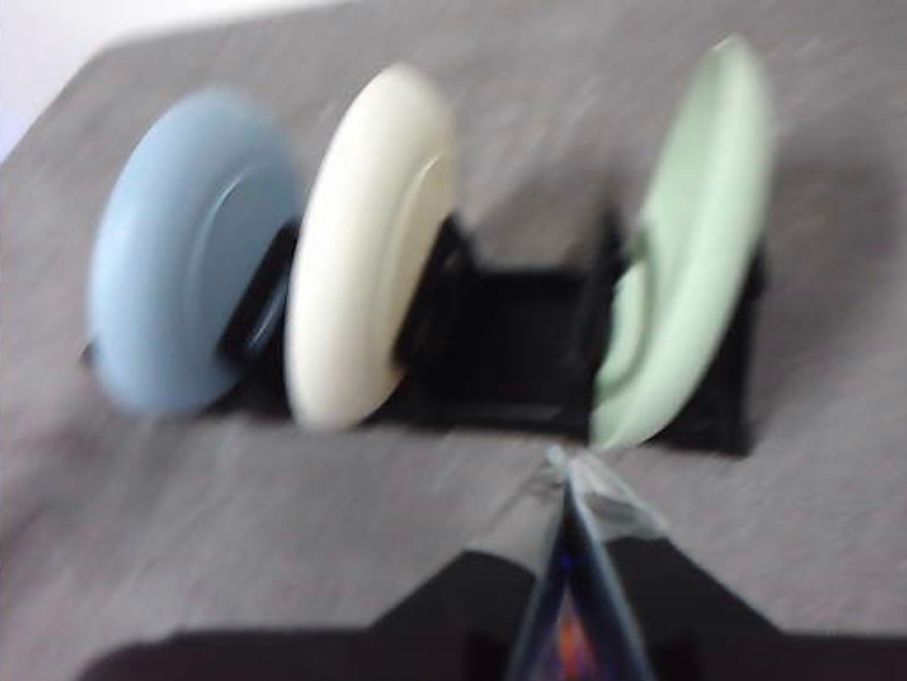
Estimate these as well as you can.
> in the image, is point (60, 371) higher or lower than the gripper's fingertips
In the image, point (60, 371) appears higher than the gripper's fingertips.
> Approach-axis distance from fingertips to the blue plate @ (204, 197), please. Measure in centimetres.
30.4 centimetres more.
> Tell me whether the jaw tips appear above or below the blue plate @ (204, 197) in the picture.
In the picture, the jaw tips are below the blue plate @ (204, 197).
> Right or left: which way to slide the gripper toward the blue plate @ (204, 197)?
Left, that's it.
